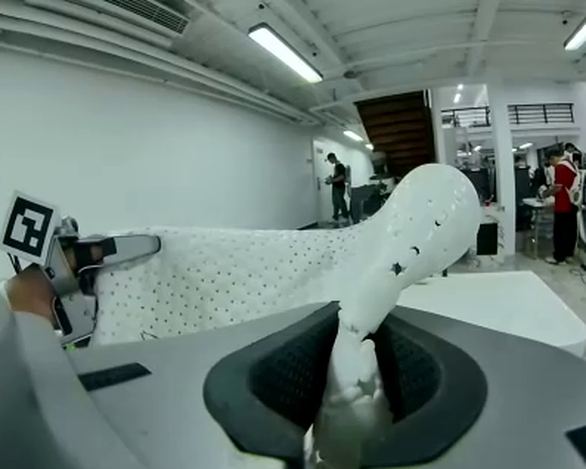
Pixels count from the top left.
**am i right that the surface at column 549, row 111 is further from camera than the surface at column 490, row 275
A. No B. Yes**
B

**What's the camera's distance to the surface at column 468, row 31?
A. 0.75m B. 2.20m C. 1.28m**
C

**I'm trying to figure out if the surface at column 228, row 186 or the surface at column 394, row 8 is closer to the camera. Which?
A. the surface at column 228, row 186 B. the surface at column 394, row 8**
B

